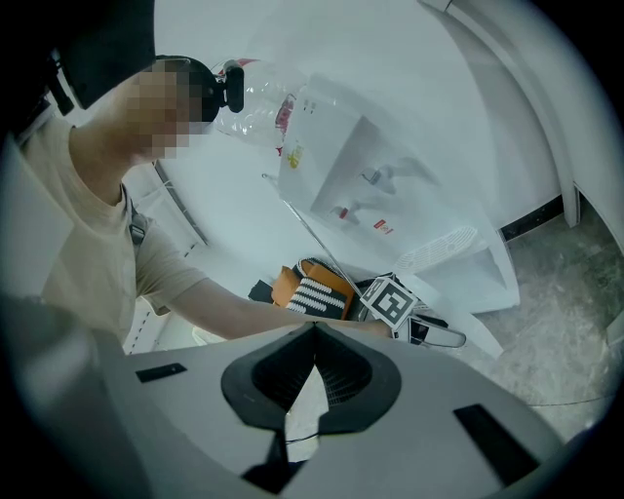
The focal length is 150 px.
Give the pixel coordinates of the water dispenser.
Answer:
(340, 166)

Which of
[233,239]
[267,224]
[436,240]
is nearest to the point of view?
[436,240]

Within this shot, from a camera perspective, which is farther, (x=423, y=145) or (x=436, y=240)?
(x=436, y=240)

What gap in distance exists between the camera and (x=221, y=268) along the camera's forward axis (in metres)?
2.956

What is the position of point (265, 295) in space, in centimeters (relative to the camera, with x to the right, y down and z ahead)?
(-91.2, 83.5, 255.6)

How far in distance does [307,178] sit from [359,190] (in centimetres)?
10.9

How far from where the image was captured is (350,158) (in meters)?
0.222

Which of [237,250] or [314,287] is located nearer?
[314,287]

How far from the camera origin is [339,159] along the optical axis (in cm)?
22.7

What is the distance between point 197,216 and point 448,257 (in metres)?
2.818

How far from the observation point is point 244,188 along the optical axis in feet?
2.940

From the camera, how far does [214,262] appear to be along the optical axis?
296.4cm

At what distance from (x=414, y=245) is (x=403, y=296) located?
179 mm

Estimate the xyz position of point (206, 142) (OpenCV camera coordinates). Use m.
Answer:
(-0.679, -0.669, 0.667)

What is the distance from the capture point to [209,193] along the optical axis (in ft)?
3.845

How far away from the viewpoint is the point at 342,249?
963 millimetres

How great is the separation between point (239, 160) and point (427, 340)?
103.7 cm

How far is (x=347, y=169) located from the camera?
241 millimetres
